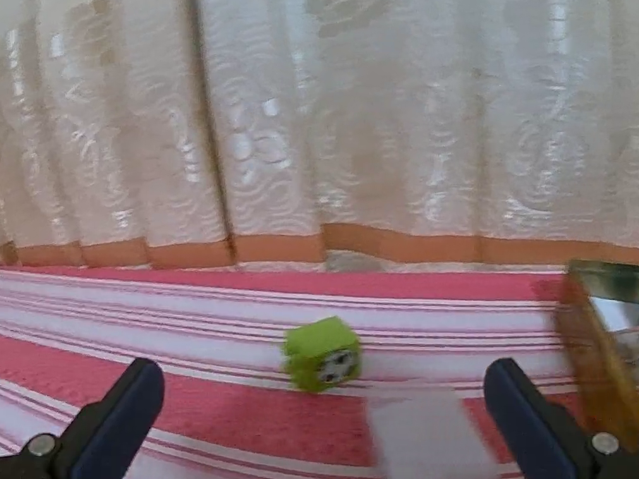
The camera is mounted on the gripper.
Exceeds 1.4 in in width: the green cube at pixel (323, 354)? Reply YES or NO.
YES
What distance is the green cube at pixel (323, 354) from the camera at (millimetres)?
223
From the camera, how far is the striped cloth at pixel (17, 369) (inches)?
9.0
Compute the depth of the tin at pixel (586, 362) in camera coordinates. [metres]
0.205
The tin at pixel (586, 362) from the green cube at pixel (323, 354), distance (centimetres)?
17.6
